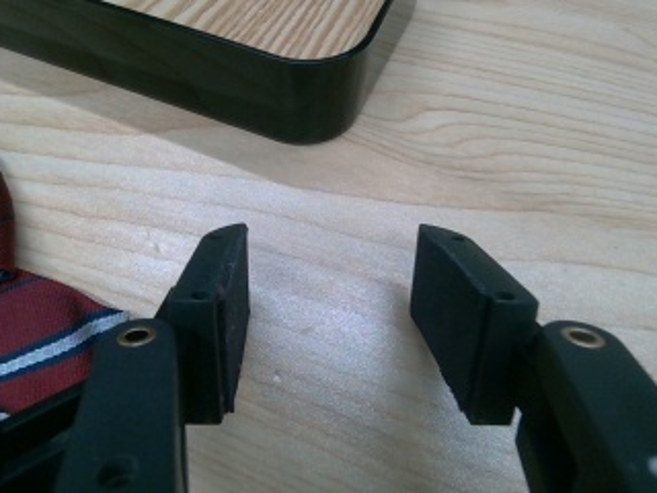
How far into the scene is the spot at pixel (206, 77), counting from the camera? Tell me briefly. The spot at pixel (206, 77) sits 12.4 cm from the camera.
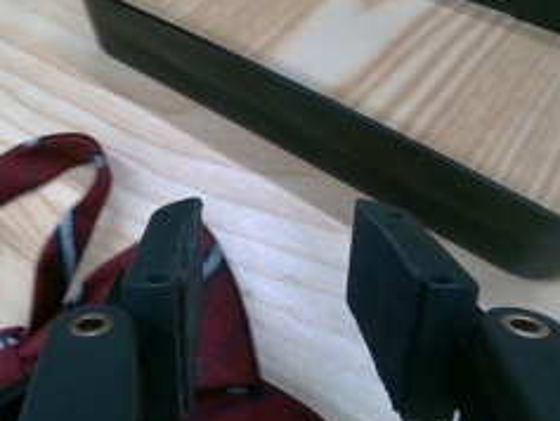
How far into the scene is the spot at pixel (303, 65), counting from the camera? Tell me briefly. The spot at pixel (303, 65) sits 18.7 cm from the camera.
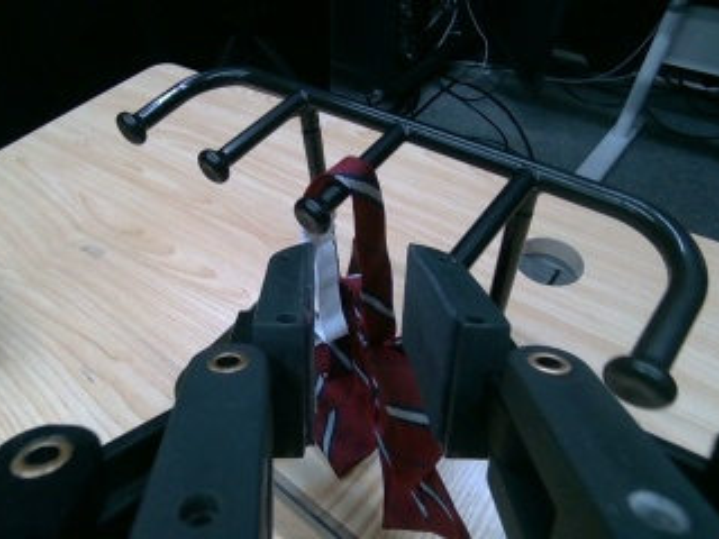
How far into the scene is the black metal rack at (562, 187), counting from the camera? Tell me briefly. The black metal rack at (562, 187) sits 14.5 cm from the camera.
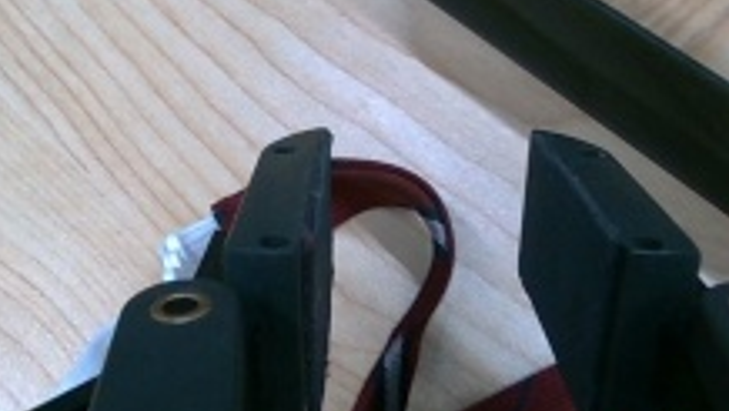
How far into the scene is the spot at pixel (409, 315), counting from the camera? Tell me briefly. The spot at pixel (409, 315) sits 12.6 cm from the camera.
